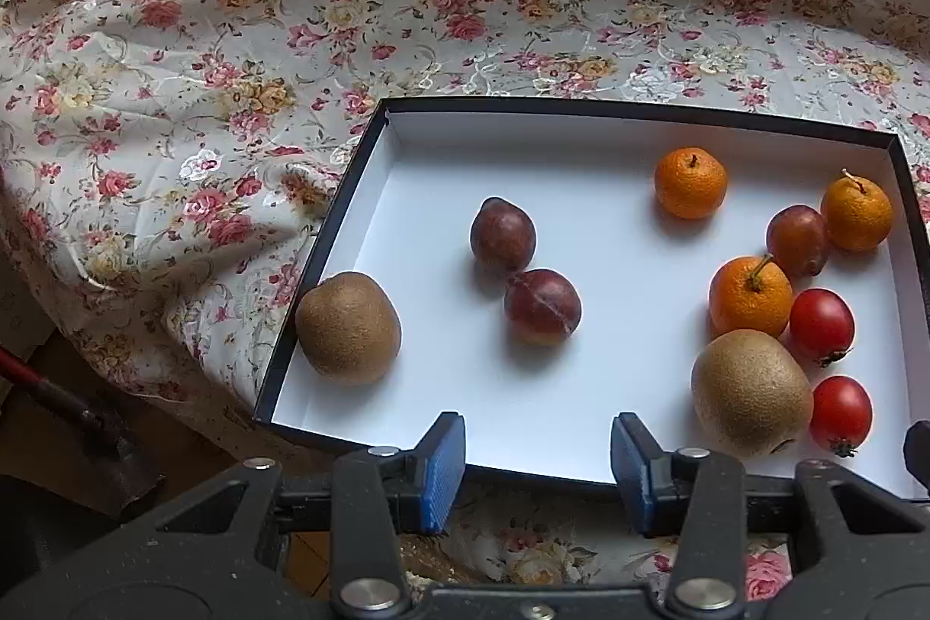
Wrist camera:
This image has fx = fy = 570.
Q1. From the wrist camera view, can you tell which is longer in reality, the reddish fruit at (821, 321) or the kiwi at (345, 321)?
A1. The kiwi.

Q2. Going by the picture alone, is the flowered cloth at (185, 72) up or down from the kiwi? One word.
A2. Up.

Q3. When the flowered cloth at (185, 72) is moved to the reddish fruit at (821, 321), does it go right or left in the photo?
A3. Right.

Q4. To place the dark red fruit at (541, 300) at the reddish fruit at (821, 321), which direction across the image would it travel, left or right?
A4. Right.

Q5. Please say whether the dark red fruit at (541, 300) appears left or right of the kiwi in the photo.
A5. Right.

